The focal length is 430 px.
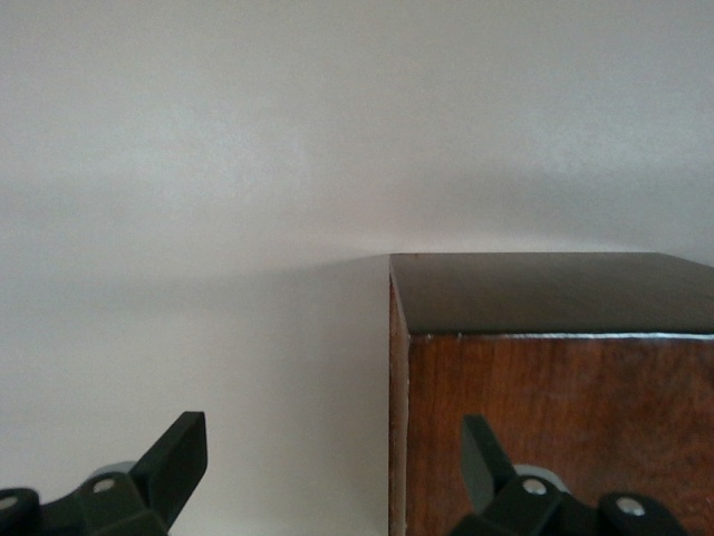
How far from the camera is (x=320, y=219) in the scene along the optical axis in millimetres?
414

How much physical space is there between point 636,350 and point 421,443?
0.388 ft

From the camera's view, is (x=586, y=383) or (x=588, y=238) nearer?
(x=586, y=383)

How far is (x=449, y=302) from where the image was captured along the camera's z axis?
263 millimetres

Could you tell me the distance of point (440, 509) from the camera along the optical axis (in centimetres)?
23.6

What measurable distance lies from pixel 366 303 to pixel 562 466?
23.8 cm

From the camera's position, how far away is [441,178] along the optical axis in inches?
15.83

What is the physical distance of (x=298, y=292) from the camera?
431 mm

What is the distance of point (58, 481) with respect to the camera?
0.490 metres

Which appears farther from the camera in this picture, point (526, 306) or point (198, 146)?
point (198, 146)

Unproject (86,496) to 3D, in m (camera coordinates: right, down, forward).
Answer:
(-0.064, 0.052, 0.100)

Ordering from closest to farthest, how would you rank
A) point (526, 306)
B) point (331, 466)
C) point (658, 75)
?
point (526, 306) < point (658, 75) < point (331, 466)

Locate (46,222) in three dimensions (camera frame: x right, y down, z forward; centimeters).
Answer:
(-31.0, -4.9, 42.2)

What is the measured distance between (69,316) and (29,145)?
17.0cm

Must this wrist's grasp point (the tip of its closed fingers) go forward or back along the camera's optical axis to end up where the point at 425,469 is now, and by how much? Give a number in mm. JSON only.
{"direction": "forward", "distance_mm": 66}

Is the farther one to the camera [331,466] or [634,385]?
[331,466]

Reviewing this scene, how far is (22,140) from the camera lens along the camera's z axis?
405 millimetres

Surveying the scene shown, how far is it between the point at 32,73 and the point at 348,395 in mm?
427

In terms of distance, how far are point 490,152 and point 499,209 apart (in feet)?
0.175

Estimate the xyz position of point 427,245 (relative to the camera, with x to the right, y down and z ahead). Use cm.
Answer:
(6.5, -2.7, 41.8)

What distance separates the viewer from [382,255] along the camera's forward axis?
42.1 cm

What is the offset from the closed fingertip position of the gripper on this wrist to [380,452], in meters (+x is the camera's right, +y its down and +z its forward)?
(0.033, 0.134, 0.305)

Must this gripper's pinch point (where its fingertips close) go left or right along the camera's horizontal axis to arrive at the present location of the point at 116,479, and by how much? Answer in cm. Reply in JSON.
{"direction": "left", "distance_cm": 5.1}

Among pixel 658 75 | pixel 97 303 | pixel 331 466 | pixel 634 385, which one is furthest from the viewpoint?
pixel 331 466

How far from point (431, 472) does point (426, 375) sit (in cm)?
5.7

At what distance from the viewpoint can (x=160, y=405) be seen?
0.464 metres

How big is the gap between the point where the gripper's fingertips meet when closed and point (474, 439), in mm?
57
